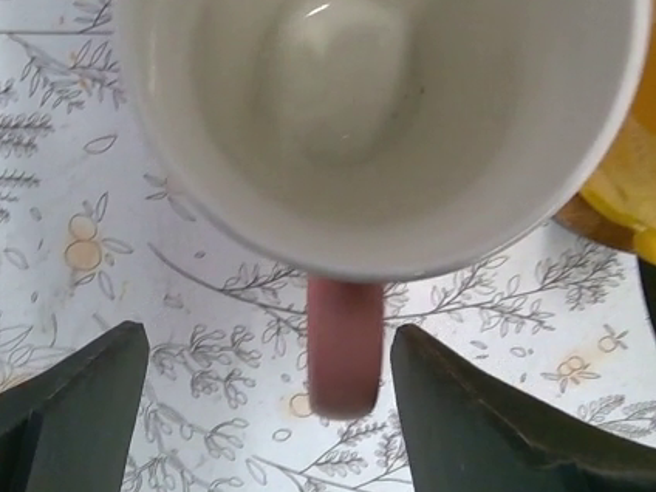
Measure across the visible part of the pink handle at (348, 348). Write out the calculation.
Physical span ≈ 1.5 cm
Opposite edges: (307, 348), (382, 348)
Span in the image = 382 − 307 = 75 px
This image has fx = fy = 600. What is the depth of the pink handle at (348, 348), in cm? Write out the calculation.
Depth = focal length × physical span / span in the image = 600 × 1.5 / 75 = 12.0 cm
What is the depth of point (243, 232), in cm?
9.7
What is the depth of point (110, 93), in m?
0.200
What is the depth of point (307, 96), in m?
0.179
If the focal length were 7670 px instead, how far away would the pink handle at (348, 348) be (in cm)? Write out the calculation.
Depth = focal length × physical span / span in the image = 7670 × 1.5 / 75 = 153.4 cm
